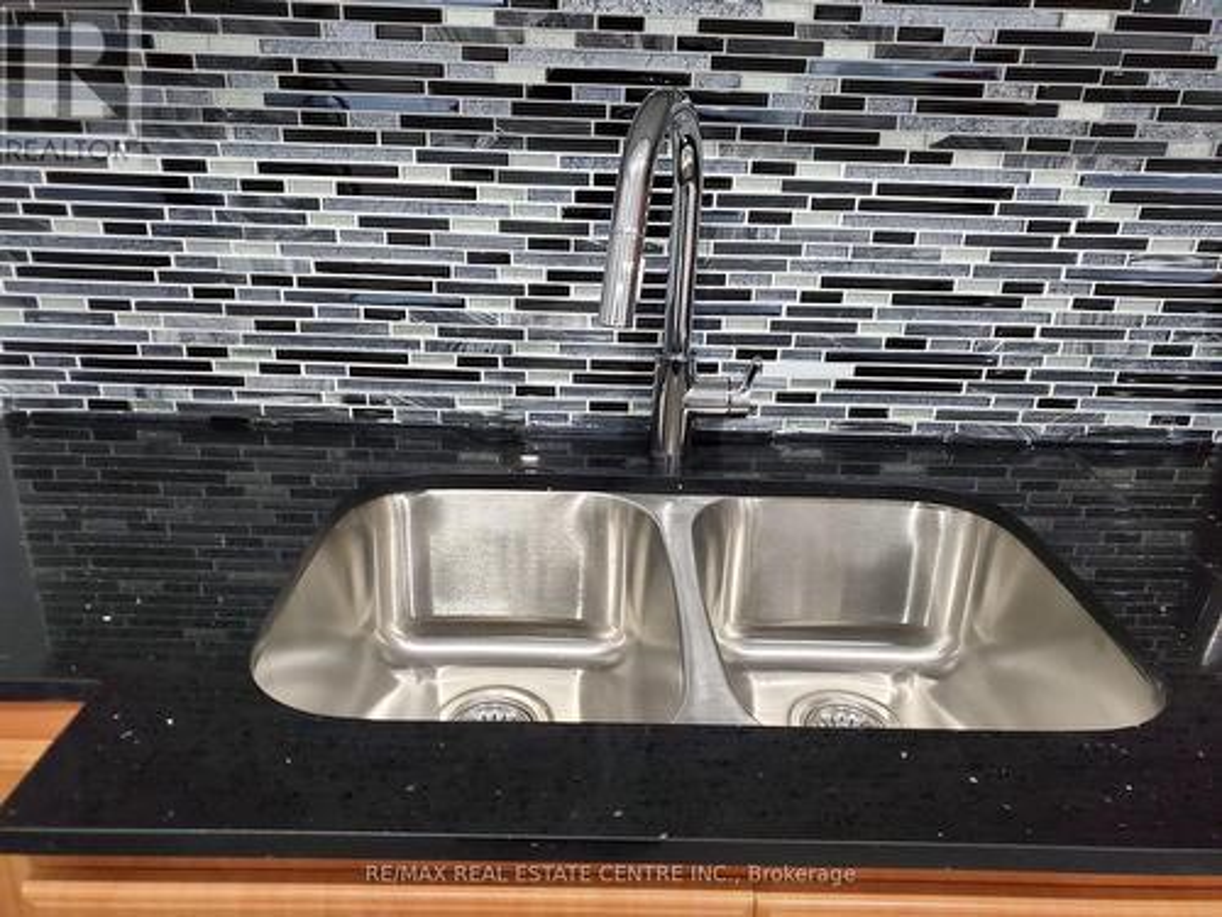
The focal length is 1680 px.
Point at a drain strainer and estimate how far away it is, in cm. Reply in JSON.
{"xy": [497, 707], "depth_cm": 171.9}
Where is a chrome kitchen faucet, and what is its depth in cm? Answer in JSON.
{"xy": [683, 270], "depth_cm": 169.2}
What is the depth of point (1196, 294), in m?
1.818
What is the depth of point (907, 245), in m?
1.791
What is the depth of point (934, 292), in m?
1.813
